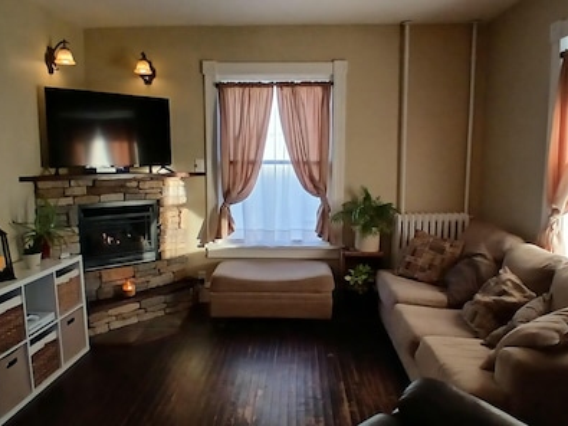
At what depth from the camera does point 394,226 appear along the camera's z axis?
13.6ft

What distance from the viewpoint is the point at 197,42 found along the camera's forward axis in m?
4.12

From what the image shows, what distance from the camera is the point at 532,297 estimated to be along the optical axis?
258cm

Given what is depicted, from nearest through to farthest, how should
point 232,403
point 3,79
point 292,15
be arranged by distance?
1. point 232,403
2. point 3,79
3. point 292,15

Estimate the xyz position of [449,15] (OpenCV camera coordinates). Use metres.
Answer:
(1.40, -1.68, 3.81)

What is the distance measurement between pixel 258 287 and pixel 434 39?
2722mm

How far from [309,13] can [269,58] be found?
561 mm

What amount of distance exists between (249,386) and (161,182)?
6.54 ft

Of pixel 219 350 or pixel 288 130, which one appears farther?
pixel 288 130

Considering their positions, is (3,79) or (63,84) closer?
(3,79)

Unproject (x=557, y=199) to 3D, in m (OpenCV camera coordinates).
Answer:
(1.79, -0.09, 2.94)

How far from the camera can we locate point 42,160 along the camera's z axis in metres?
3.61

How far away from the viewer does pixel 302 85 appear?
4.15 metres

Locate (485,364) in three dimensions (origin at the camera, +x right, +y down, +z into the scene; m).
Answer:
(0.94, 0.71, 2.09)

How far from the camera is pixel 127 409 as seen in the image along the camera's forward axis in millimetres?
2554

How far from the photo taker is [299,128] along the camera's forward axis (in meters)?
4.20

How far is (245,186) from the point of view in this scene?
4260mm

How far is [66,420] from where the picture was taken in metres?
2.47

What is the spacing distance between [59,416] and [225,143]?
2576mm

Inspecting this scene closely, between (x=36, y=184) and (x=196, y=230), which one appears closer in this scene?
(x=36, y=184)

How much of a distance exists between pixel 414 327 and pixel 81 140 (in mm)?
2914

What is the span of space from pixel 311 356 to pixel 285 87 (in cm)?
240

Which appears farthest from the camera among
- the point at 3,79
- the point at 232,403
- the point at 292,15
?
the point at 292,15
